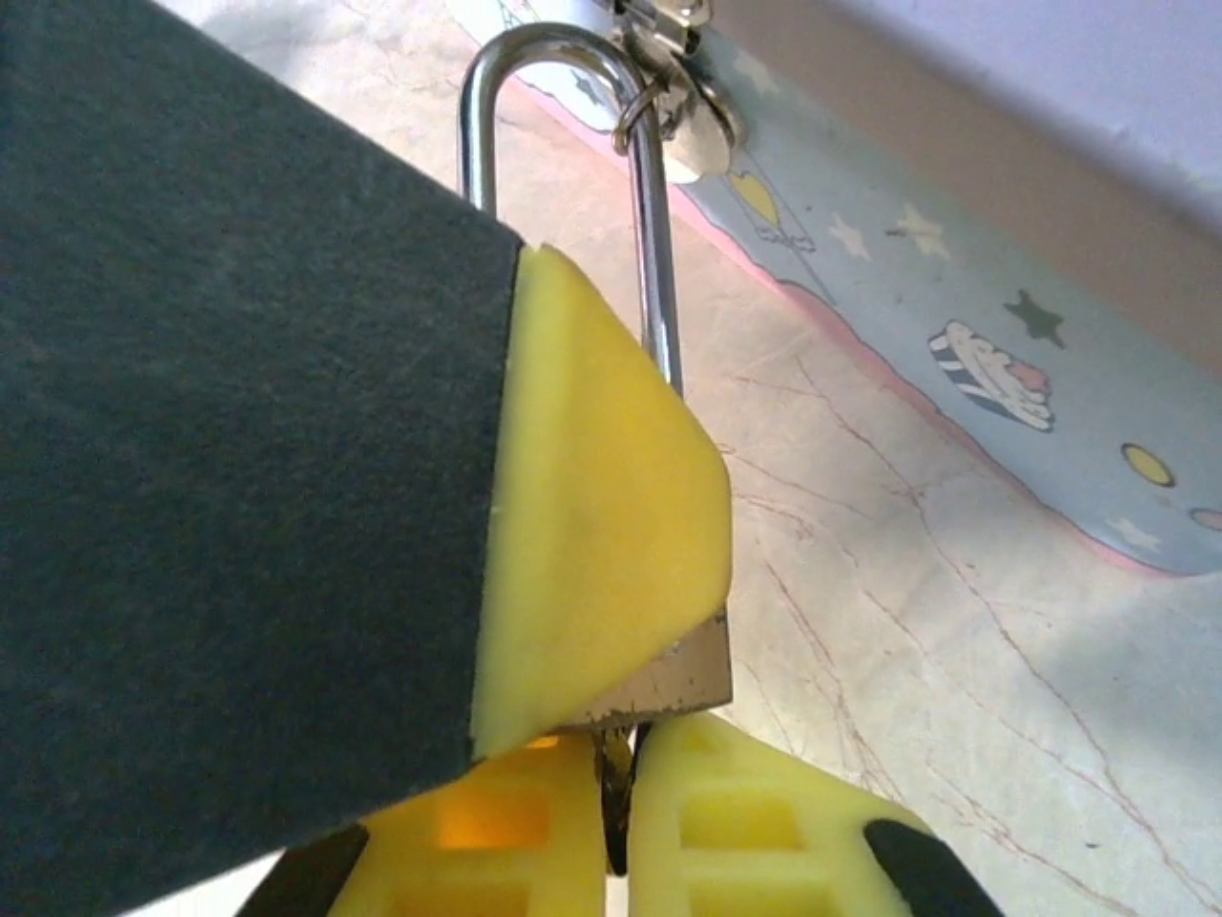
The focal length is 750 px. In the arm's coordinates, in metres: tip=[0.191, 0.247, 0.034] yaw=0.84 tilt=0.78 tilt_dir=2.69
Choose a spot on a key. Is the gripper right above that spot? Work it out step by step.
Key: at (613, 765)
Spot straight below the gripper: (614, 744)
Gap right in the picture ≈ 0.005 m
Gap up in the picture ≈ -0.001 m
Picture right, in the arm's axes = (cos(yaw), sin(yaw)) = (cos(0.84), sin(0.84)) = (0.667, 0.745)
Picture up, in the arm's axes = (-sin(yaw), cos(yaw)) = (-0.745, 0.667)
Move = gap right × picture right + gap up × picture up = 0.005 × (0.667, 0.745) + (-0.001) × (-0.745, 0.667) = (0.004, 0.003) m
Goal = tip + move = (0.191, 0.247) + (0.004, 0.003) = (0.195, 0.250) m
Distance to move = √(0.004² + 0.003²) = 0.005 m
Lined up (within 0.02 m)? 0.005 < 0.02, so yes
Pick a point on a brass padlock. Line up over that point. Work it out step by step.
Brass padlock: at (682, 669)
Spot straight below the gripper: (614, 744)
Gap right in the picture ≈ 0.012 m
Gap up in the picture ≈ 0.009 m
Picture right, in the arm's axes = (cos(yaw), sin(yaw)) = (cos(0.84), sin(0.84)) = (0.667, 0.745)
Picture up, in the arm's axes = (-sin(yaw), cos(yaw)) = (-0.745, 0.667)
Move = gap right × picture right + gap up × picture up = 0.012 × (0.667, 0.745) + 0.009 × (-0.745, 0.667) = (0.001, 0.015) m
Goal = tip + move = (0.191, 0.247) + (0.001, 0.015) = (0.192, 0.262) m
Distance to move = √(0.001² + 0.015²) = 0.015 m
Lined up before the move (within 0.02 m)? 0.015 < 0.02, so yes
